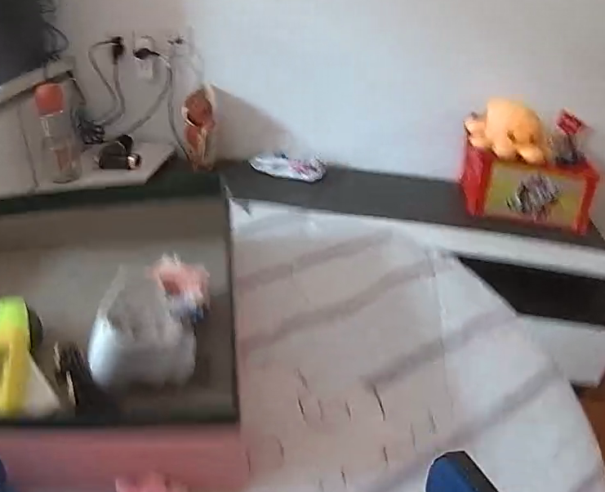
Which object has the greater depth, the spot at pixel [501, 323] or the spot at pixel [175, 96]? The spot at pixel [175, 96].
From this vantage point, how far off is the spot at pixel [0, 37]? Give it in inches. Around 39.9 inches.
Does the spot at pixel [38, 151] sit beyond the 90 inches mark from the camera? No.
